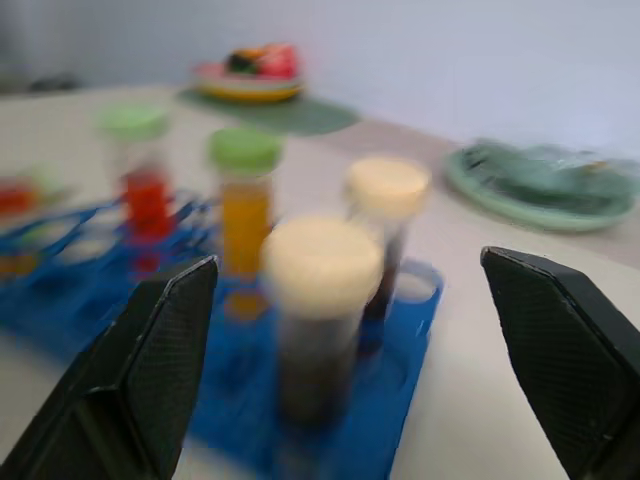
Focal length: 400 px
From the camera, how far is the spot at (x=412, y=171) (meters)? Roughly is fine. 0.16 m
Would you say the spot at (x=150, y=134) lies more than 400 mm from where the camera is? No
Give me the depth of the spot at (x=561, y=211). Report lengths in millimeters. 385 mm
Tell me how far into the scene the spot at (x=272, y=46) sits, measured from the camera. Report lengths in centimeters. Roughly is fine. 70 cm
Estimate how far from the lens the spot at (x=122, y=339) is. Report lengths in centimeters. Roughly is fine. 6 cm
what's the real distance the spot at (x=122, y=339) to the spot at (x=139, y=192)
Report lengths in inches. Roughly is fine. 7 in
